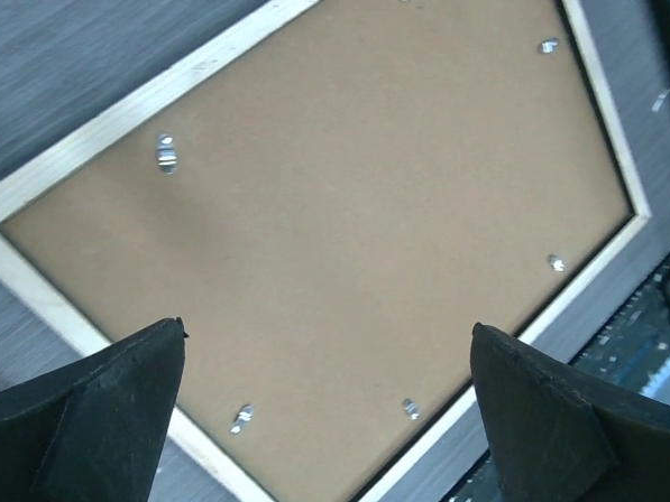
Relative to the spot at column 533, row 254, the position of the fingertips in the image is lower.
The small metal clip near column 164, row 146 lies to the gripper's left.
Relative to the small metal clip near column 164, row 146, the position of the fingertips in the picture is lower.
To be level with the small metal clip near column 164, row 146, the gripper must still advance 0.158 meters.
